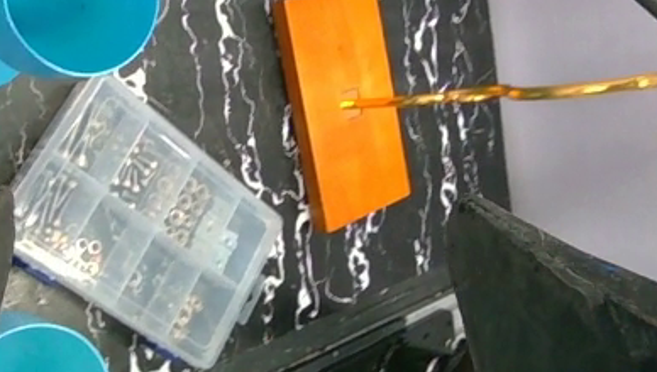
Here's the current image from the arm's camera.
Comparing the point at (x=29, y=7) with the point at (x=212, y=149), the nearer to the camera is the point at (x=29, y=7).
Comparing the point at (x=486, y=70) with the point at (x=92, y=322), the nearer to the camera is the point at (x=92, y=322).
Comparing the point at (x=337, y=286) with the point at (x=459, y=105), the nearer to the camera is the point at (x=337, y=286).
The point at (x=512, y=298) is at a depth of 5 inches.
The distance of the point at (x=92, y=322) from the point at (x=512, y=298) is about 18 inches.
The Euclidean distance from the point at (x=459, y=105) to the point at (x=486, y=70) measures 3 inches.
